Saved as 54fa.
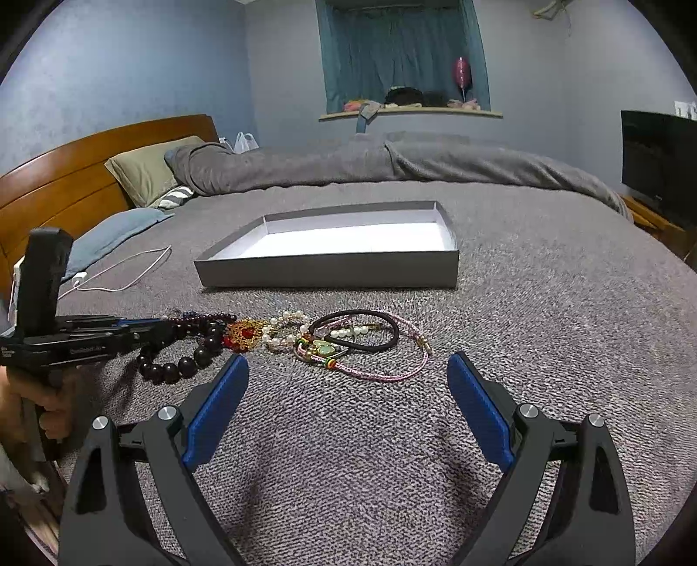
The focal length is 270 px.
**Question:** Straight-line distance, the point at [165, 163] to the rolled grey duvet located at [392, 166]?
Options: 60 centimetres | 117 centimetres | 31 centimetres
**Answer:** 117 centimetres

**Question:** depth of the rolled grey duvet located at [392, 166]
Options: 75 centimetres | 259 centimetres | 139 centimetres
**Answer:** 75 centimetres

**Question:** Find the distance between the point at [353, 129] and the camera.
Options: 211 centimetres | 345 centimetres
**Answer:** 211 centimetres

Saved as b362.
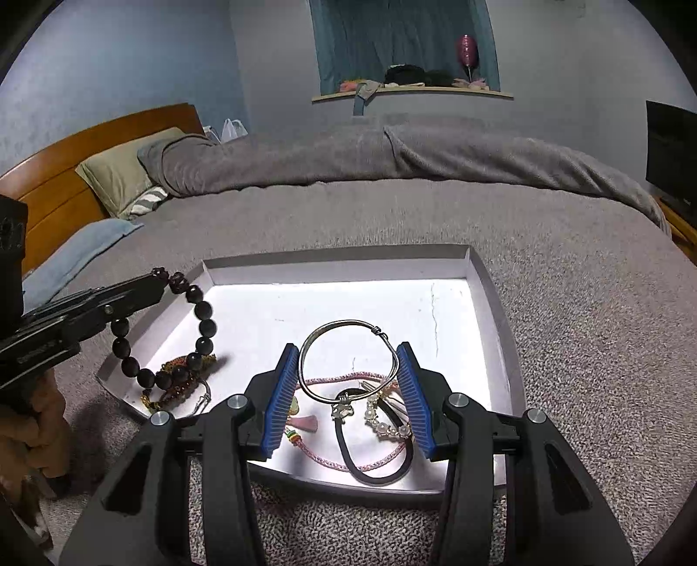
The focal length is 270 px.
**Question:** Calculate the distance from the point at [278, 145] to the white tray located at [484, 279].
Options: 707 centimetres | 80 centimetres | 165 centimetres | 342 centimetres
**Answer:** 80 centimetres

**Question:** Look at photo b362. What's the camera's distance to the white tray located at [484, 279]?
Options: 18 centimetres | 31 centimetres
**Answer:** 18 centimetres

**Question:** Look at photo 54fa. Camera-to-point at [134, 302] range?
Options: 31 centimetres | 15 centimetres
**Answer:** 31 centimetres

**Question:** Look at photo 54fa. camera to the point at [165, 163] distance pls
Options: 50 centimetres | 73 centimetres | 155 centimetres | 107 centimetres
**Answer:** 107 centimetres

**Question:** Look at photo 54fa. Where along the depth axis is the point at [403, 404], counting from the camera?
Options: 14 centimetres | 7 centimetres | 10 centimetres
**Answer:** 14 centimetres

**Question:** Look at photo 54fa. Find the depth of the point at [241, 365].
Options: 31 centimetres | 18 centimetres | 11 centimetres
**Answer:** 11 centimetres

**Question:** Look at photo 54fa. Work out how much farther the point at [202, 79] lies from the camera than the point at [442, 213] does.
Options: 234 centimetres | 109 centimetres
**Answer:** 109 centimetres

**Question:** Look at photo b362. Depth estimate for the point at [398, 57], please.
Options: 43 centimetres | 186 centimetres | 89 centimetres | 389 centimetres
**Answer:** 186 centimetres

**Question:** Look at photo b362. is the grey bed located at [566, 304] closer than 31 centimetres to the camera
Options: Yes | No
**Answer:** Yes

